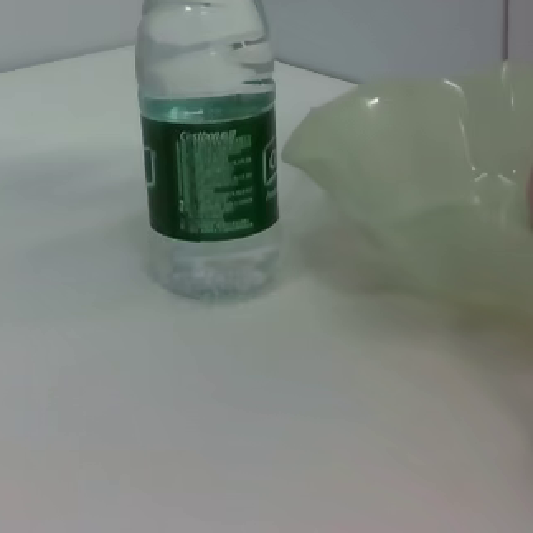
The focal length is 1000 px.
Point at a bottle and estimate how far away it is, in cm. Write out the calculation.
Pixel: (207, 61)
Edge pixels: (138, 94), (275, 87)
Size in the image = √((275 - 138)² + (94 - 87)²) = 137 px
Physical size ≈ 5.9 cm
Distance from the camera = focal length × physical size / size in the image = 1000 × 5.9 / 137 = 43.1 cm
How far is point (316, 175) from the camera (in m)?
0.458
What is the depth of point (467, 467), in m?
0.323
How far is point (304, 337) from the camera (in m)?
0.410
